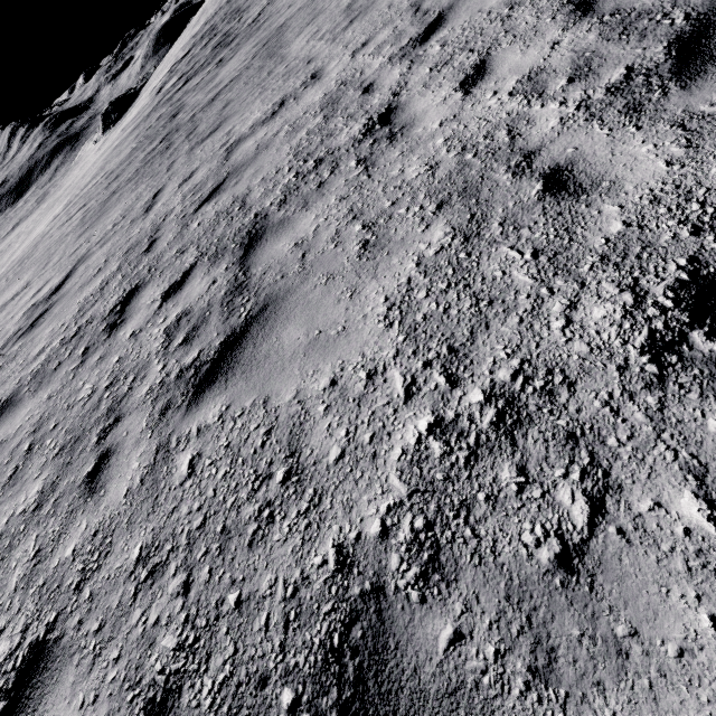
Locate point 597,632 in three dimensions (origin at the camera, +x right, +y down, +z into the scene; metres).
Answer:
(0.79, 0.90, 1.17)

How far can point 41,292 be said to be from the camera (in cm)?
753

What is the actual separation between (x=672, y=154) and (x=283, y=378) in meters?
2.76

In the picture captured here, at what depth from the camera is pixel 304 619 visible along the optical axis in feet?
5.23

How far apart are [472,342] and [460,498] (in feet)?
2.78

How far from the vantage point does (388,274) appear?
2.68m

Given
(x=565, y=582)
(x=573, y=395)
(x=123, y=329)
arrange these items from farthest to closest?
(x=123, y=329) → (x=573, y=395) → (x=565, y=582)

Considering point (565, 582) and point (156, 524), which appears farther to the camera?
point (156, 524)

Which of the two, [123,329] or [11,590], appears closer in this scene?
[11,590]

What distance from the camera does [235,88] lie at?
10641mm

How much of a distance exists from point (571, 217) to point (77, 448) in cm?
438

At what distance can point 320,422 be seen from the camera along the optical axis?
7.15 feet

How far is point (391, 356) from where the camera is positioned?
7.29 ft

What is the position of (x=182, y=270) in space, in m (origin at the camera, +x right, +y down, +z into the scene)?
(-2.24, -1.12, 4.58)

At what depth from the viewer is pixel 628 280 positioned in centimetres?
181

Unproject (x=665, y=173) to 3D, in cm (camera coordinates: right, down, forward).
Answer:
(176, -105, 205)

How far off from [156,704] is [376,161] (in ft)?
14.6

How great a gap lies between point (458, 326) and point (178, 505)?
6.91 ft

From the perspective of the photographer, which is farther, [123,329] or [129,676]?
[123,329]

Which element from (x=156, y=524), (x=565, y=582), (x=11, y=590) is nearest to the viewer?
(x=565, y=582)

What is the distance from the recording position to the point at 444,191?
9.69 ft

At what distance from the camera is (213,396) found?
2803 millimetres

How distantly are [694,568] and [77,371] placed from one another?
5451mm
